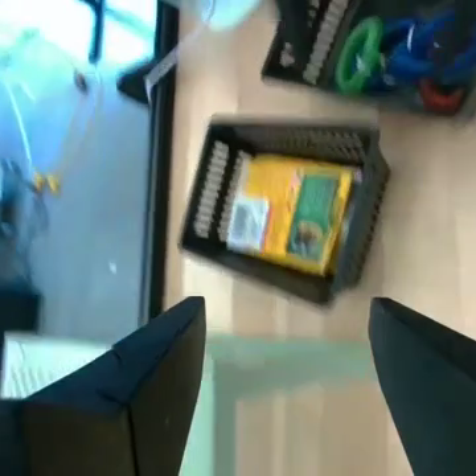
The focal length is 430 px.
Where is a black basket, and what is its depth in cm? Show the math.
Pixel: (339, 144)
Opposite edges: (264, 282), (306, 123)
Size in the image = √((306 − 264)² + (282 − 123)²) = 164 px
Real size ≈ 11.1 cm
Distance = focal length × real size ÷ size in the image = 430 × 11.1 ÷ 164 = 29.1 cm
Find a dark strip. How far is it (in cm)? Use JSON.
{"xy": [161, 105], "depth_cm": 48.1}
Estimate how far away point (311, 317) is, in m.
0.324
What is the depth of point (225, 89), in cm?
43.1
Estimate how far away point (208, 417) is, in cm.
17.0
